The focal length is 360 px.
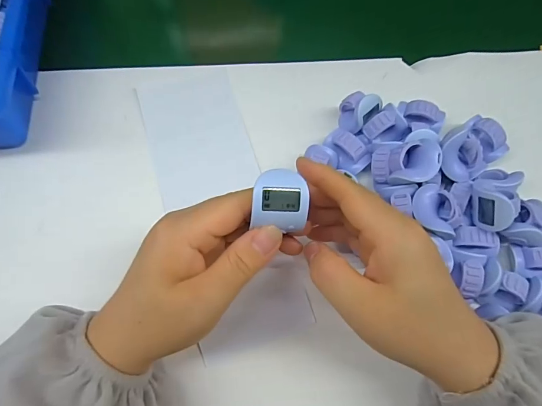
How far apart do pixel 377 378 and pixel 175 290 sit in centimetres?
16.9

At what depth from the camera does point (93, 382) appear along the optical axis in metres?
0.188

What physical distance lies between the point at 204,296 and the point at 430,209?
0.181 metres

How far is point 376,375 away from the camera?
262 mm

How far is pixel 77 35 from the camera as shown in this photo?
123.5cm

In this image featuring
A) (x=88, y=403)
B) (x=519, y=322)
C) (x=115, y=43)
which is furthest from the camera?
(x=115, y=43)

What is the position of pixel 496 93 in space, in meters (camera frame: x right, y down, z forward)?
(0.271, -0.131, 0.430)

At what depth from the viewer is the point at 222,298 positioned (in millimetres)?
187

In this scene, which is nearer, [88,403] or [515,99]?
[88,403]

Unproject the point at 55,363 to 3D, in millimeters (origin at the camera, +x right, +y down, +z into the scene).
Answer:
(-108, 81, 185)

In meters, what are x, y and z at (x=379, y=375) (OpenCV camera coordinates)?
(0.079, 0.125, 0.261)

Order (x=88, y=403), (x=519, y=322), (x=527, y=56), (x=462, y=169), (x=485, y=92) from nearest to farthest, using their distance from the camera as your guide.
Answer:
(x=88, y=403) < (x=519, y=322) < (x=462, y=169) < (x=527, y=56) < (x=485, y=92)

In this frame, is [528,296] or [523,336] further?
[528,296]

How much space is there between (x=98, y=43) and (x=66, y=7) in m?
0.140

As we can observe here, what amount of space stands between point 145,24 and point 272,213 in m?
1.413

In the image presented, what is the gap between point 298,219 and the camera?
199 millimetres

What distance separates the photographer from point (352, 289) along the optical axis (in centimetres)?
19.1

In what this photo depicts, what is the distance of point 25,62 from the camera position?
32.3 centimetres

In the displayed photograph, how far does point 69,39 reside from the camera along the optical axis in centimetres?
122.3

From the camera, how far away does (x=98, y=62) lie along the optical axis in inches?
51.70

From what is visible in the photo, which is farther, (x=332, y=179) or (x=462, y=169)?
(x=462, y=169)

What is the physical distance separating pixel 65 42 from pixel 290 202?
4.397 ft

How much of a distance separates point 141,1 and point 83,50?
26.7 cm
